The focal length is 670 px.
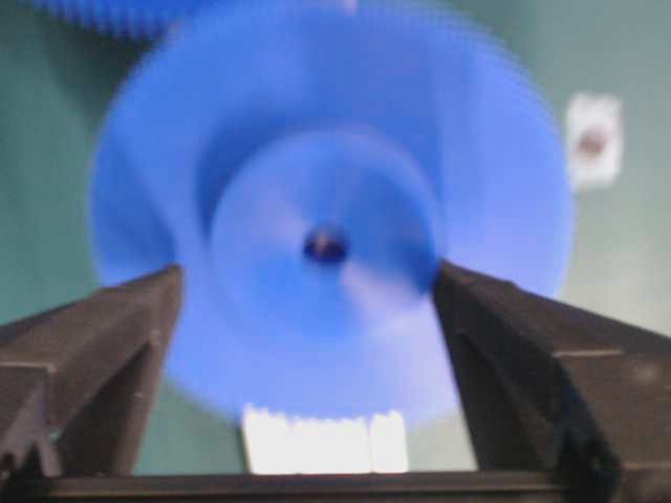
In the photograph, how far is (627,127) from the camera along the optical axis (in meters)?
0.242

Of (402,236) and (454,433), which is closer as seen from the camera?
(402,236)

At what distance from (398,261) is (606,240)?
0.137 m

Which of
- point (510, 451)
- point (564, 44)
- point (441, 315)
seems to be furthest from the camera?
point (564, 44)

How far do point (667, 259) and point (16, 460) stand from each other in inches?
9.56

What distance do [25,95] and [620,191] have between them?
0.224m

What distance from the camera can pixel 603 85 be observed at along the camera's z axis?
0.237m

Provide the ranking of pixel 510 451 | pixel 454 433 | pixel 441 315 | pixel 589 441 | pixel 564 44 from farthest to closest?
pixel 454 433 → pixel 564 44 → pixel 441 315 → pixel 510 451 → pixel 589 441

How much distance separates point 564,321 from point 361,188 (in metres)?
0.057

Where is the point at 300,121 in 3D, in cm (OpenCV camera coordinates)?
(-0.5, -2.9, 15.1)

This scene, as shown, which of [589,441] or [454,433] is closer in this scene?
[589,441]

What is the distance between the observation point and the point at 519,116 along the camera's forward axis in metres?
0.152

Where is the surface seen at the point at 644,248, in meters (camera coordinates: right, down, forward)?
(0.124, 0.001, 0.257)

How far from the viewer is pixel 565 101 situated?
24.0cm

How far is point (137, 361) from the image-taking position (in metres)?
0.142

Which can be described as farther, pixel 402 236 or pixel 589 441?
pixel 402 236

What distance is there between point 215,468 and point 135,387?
18.0 cm

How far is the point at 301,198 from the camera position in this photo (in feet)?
0.496

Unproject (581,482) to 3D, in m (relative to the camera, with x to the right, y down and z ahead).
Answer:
(0.033, 0.030, 0.086)

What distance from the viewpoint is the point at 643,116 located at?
24.0cm

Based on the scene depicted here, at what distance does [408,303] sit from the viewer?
0.159 meters

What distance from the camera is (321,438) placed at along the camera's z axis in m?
0.288
